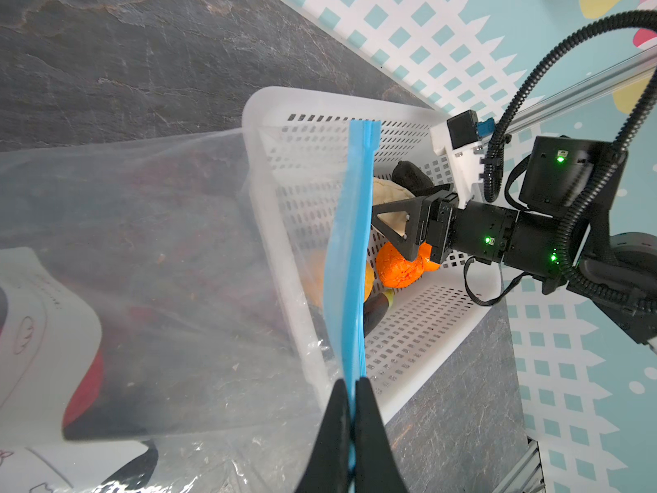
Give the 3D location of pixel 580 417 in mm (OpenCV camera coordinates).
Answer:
(537, 341, 559)

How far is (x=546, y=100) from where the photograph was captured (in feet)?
2.017

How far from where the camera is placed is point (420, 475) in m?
0.384

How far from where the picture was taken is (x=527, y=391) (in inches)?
25.07

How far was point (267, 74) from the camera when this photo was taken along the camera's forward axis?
13.16 inches

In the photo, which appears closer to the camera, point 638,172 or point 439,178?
point 439,178

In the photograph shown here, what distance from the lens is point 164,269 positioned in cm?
24.6

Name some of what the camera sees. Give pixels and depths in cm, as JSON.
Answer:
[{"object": "white perforated plastic basket", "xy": [292, 106], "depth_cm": 22.6}]

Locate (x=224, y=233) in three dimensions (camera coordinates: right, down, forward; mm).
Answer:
(-101, -13, 279)

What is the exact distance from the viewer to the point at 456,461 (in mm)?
435

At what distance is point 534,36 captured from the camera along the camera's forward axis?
18.36 inches

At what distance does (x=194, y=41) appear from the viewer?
0.948 ft

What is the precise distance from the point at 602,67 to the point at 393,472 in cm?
83.2

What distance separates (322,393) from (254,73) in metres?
0.324

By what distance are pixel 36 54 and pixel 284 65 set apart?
8.87 inches

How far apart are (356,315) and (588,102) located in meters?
0.831

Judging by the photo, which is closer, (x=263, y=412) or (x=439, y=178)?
(x=263, y=412)

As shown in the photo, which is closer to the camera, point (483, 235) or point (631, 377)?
point (483, 235)
